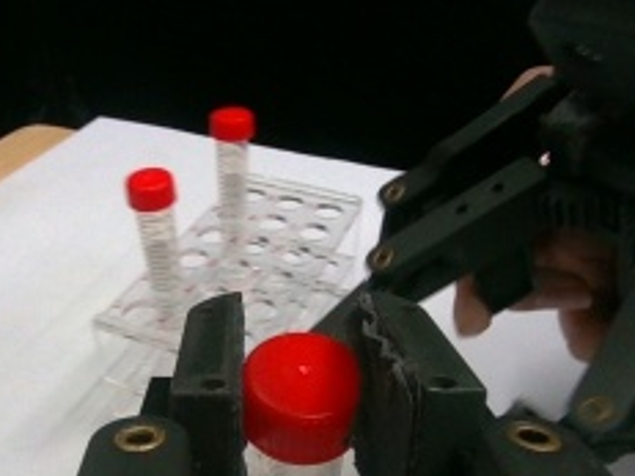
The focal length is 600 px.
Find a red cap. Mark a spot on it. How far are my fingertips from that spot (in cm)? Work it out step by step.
Where the fingertips would meet: at (295, 365), depth: about 11.4 cm
Red cap: at (301, 397), depth: about 8.5 cm
Ahead = object depth - fingertip depth = 8.5 - 11.4 = -2.9 cm
Right of the fingertips: about -0.2 cm
Down from the fingertips: about 0.3 cm
Distance = sqrt(ahead^2 + right^2 + down^2) = sqrt((-2.9)^2 + (-0.2)^2 + 0.3^2) = 2.9 cm
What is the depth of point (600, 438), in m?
0.12
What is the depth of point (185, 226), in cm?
46.0
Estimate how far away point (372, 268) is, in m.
0.16
